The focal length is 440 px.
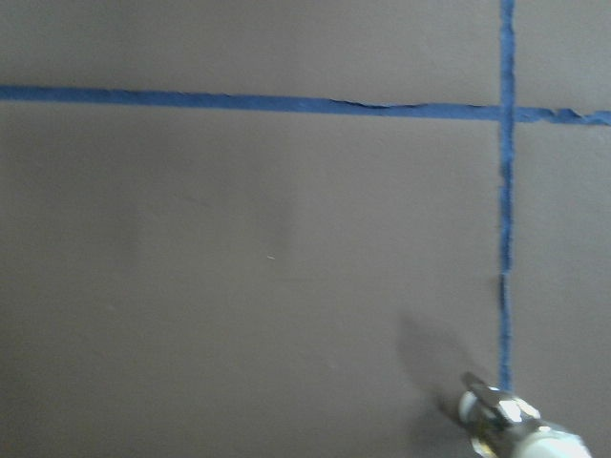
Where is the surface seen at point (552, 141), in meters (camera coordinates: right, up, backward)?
(0.163, 0.060, -0.294)

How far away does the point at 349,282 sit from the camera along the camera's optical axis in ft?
0.966

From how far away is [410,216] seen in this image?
0.965ft

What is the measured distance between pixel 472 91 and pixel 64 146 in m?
0.272

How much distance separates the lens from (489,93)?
294 millimetres

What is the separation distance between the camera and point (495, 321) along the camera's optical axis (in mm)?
294

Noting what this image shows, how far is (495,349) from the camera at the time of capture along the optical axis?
29.4 centimetres

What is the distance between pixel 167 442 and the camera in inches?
11.63

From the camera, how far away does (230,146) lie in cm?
29.4

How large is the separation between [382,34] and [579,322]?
0.231 meters

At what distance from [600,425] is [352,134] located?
255 mm

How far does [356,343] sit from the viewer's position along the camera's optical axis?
295 mm

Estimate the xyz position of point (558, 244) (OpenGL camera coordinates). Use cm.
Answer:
(16.7, -0.9, -29.4)

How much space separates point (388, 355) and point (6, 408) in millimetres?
258

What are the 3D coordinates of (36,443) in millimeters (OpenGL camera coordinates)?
(-180, -142, -295)

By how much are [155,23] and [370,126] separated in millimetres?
158

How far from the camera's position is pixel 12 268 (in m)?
0.295

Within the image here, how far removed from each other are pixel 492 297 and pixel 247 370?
0.555 ft
